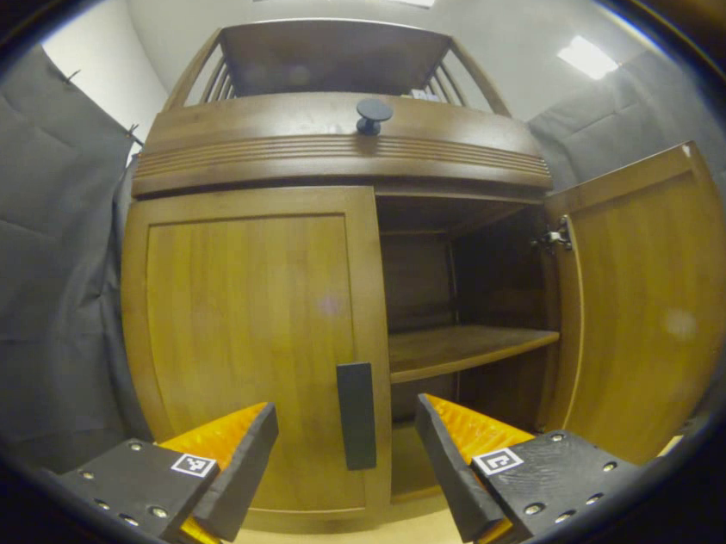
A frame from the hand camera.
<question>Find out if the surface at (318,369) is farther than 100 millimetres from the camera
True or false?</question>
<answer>True</answer>
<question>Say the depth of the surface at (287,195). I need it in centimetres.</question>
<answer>Somewhere near 22.6 centimetres.</answer>
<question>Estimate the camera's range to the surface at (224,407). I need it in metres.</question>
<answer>Around 0.196 metres.</answer>
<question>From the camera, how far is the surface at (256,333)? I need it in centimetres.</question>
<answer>Somewhere near 21.1 centimetres.</answer>
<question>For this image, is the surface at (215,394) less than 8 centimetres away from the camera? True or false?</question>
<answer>False</answer>
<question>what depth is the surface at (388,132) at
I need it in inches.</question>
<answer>Looks like 9.8 inches.</answer>
